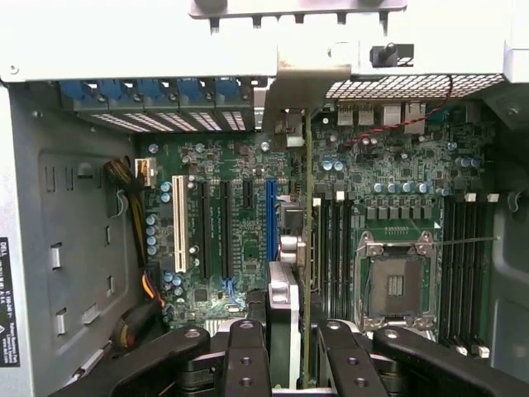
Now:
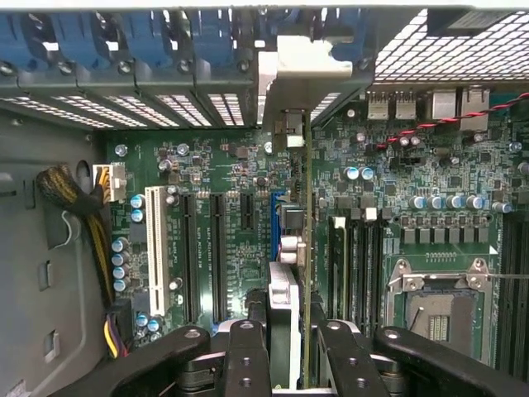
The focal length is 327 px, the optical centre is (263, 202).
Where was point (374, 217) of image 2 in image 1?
[342, 198]
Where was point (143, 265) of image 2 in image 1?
[169, 236]
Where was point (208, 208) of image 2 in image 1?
[219, 192]
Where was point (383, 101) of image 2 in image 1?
[348, 111]
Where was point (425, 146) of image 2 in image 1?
[383, 145]
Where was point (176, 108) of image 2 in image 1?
[199, 119]
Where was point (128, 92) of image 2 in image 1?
[173, 111]
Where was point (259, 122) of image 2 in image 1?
[258, 127]
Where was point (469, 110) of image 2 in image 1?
[410, 118]
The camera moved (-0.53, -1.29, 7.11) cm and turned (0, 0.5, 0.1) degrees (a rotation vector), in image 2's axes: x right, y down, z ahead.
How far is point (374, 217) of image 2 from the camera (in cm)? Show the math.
Match in image 1: (342, 198)
Lens distortion: small
Corrected for the turn = (342, 198) rotated by (0, -0.5, -0.1) degrees = (339, 198)
Shift in x = 339 - 374 = -35 px
Pixels from centre = 339 - 263 = 76 px
Depth = (focal length * move right - pixels from centre * move ahead) / shift = (327 * (-0.53) - 76 * 7.11) / (-35) = (-173.31 - 540.36) / (-35) = -713.67 / (-35) = 20.4 cm
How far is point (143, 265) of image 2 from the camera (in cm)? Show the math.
Match in image 1: (169, 236)
Lens distortion: small
Corrected for the turn = (169, 236) rotated by (0, -0.5, -0.1) degrees = (166, 236)
Shift in y = 236 - 265 = -29 px
Pixels from centre = 236 - 202 = 34 px
Depth = (focal length * move down - pixels from centre * move ahead) / shift = (327 * (-1.29) - 34 * 7.11) / (-29) = (-421.83 - 241.74) / (-29) = -663.57 / (-29) = 22.9 cm
